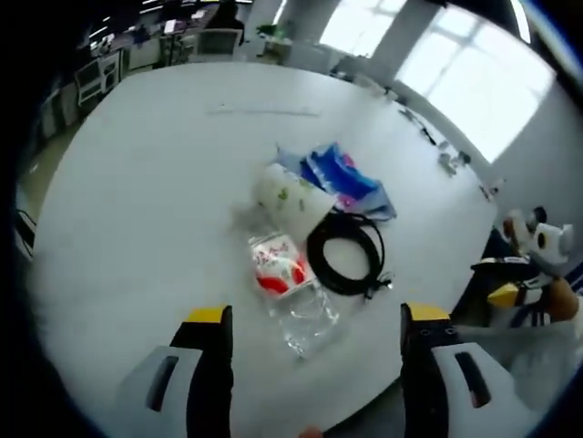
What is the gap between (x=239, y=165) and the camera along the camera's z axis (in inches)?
11.05

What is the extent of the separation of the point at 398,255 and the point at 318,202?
0.19m

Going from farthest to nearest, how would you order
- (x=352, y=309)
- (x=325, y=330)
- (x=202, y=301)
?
(x=352, y=309)
(x=325, y=330)
(x=202, y=301)

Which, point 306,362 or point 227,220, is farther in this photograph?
point 227,220

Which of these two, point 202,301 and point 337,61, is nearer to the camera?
point 202,301

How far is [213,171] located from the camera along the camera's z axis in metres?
0.26

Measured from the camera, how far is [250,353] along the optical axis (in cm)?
15.6

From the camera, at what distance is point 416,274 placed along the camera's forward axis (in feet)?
0.95

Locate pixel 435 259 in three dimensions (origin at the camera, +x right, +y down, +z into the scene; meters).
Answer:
(0.259, 0.071, 0.332)

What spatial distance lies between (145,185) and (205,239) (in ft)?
0.45

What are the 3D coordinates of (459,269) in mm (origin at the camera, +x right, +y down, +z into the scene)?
(359, 107, 353)

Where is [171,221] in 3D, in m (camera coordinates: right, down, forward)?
(-0.171, -0.005, 0.196)

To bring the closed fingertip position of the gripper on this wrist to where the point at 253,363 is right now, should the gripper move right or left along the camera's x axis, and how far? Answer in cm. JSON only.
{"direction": "left", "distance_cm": 5.3}

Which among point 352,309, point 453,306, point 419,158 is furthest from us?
point 419,158

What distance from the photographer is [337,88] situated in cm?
76.0

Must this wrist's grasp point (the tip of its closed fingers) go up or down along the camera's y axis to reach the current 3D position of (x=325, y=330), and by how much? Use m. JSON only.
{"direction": "down", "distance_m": 0.068}

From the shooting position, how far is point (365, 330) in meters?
0.21

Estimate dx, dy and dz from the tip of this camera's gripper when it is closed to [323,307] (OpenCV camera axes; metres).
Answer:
(0.019, 0.043, 0.083)

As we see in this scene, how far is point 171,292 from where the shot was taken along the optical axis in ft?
0.51

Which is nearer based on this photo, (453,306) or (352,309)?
(352,309)

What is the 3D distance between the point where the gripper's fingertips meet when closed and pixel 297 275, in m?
0.04

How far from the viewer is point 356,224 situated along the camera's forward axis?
290mm

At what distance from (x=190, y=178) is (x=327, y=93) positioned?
2.189 feet

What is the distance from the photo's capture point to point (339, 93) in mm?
711

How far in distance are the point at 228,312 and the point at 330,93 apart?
829 mm

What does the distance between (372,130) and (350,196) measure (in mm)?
407

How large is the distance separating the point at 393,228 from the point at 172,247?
0.34 metres
